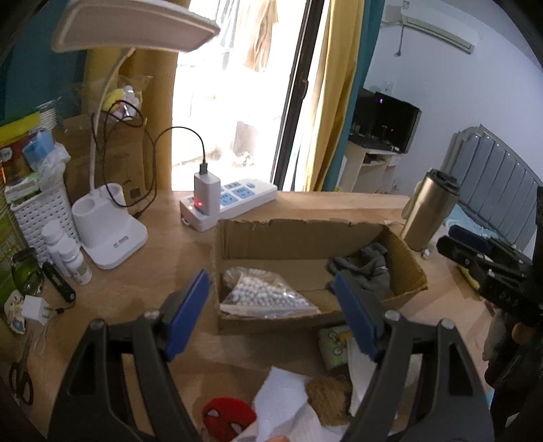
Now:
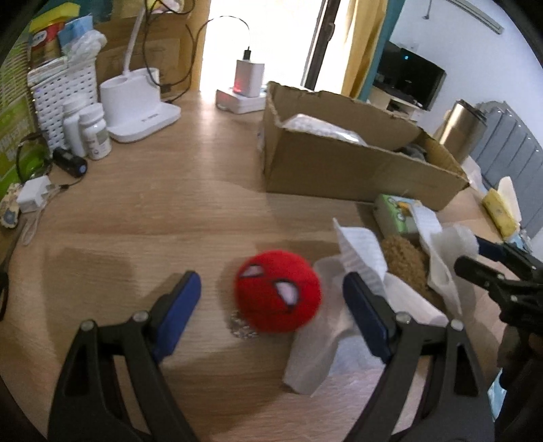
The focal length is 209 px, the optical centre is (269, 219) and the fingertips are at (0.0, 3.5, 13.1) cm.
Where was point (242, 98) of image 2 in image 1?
[202, 217]
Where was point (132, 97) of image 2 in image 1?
[102, 222]
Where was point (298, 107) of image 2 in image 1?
[250, 240]
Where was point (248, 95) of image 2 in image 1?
[207, 213]
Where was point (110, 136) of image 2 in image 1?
[89, 262]
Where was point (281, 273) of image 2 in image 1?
[231, 416]
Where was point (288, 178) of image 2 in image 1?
[235, 331]
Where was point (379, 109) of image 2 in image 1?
[337, 218]
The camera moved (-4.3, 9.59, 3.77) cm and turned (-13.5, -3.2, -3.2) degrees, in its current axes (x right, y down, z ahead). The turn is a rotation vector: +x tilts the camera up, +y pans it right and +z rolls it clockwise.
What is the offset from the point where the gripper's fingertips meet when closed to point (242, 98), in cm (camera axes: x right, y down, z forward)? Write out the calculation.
Match in image 1: (202, 217)
Lens distortion: too large to triangulate
Depth ~ 26.6 cm
Right of the camera ~ -3.9 cm
Down from the camera ~ -17.8 cm
Offset = (right, down, depth) - fingertips = (-3.9, -17.8, 26.6) - (0.0, 3.5, 13.1) = (-3.9, -21.3, 13.5) cm
Between the fingers? no
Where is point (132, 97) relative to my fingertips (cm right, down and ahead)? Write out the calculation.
Match in image 1: (102, 222)
Lens distortion: too large to triangulate
Depth ~ 19.1 cm
Right of the camera ~ -17.7 cm
Down from the camera ~ -15.8 cm
Offset = (right, down, depth) - fingertips = (-17.7, -15.8, 19.1) - (0.0, 3.5, 13.1) = (-17.7, -19.3, 6.0) cm
Between the fingers? no
